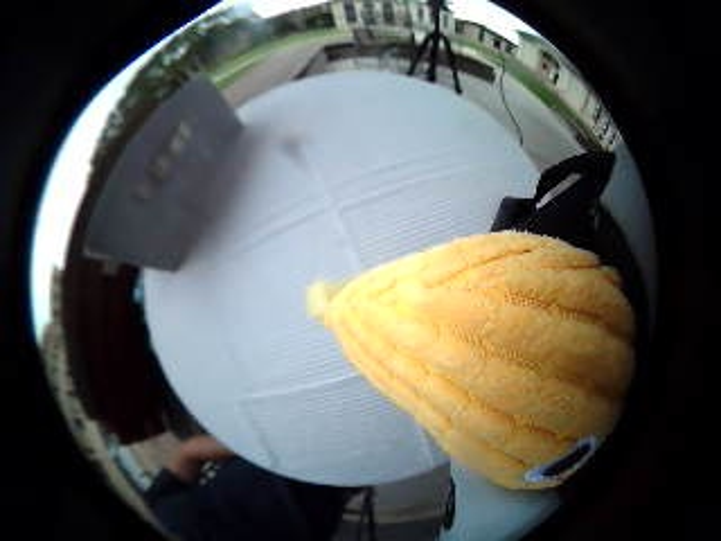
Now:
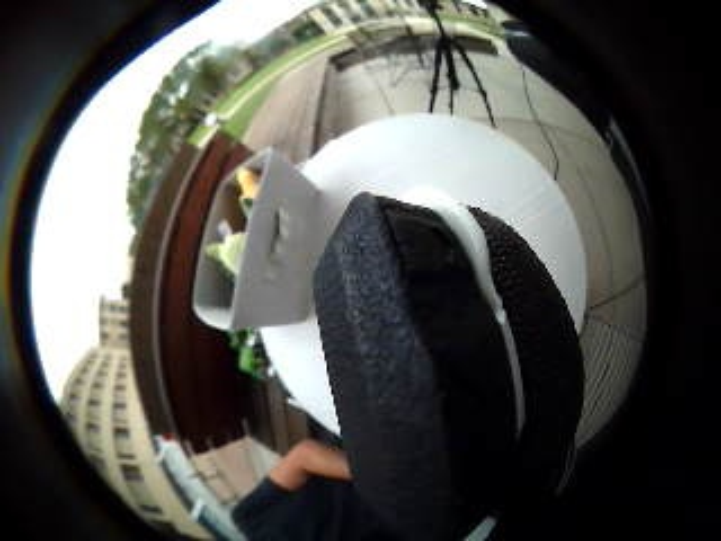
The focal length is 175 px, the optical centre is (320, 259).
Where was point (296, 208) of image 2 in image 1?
[205, 132]
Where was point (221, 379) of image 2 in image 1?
[136, 367]
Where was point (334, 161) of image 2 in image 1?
[270, 103]
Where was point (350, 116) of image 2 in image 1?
hidden
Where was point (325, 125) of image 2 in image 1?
hidden
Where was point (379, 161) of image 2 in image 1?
[316, 100]
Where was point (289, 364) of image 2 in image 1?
[165, 335]
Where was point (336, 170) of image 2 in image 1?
[269, 109]
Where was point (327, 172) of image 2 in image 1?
[259, 111]
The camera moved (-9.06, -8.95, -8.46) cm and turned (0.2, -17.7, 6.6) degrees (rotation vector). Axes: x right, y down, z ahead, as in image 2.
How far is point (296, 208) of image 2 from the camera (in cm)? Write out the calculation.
Same point in image 1: (205, 132)
Lens distortion: too large to triangulate
Depth by eye ≈ 34.6 cm
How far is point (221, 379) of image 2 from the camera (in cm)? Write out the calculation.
Same point in image 1: (136, 367)
Lens distortion: too large to triangulate
Depth by eye ≈ 91.5 cm
